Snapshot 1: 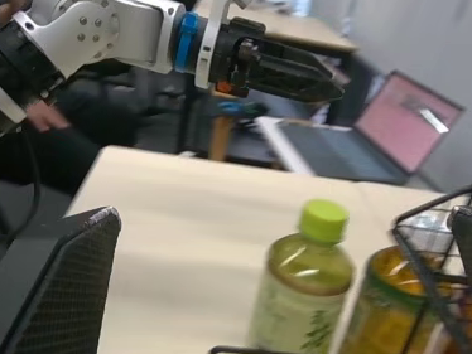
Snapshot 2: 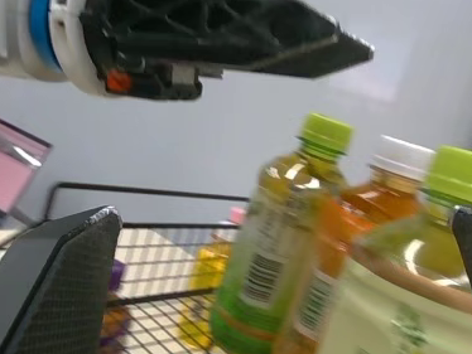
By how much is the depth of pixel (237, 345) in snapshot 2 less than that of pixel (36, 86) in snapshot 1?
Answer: 70 mm
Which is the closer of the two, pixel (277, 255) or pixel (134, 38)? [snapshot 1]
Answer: pixel (277, 255)
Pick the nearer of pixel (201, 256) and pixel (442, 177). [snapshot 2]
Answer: pixel (442, 177)
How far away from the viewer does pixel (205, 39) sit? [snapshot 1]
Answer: approximately 376 mm
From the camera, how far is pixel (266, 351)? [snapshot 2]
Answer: approximately 291 mm
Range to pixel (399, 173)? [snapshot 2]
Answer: approximately 225 mm
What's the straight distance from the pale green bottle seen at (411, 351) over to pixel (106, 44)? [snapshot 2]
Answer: approximately 151 mm
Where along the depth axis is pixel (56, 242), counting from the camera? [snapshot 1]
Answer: approximately 75 mm
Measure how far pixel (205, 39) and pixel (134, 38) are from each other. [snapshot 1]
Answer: approximately 57 mm
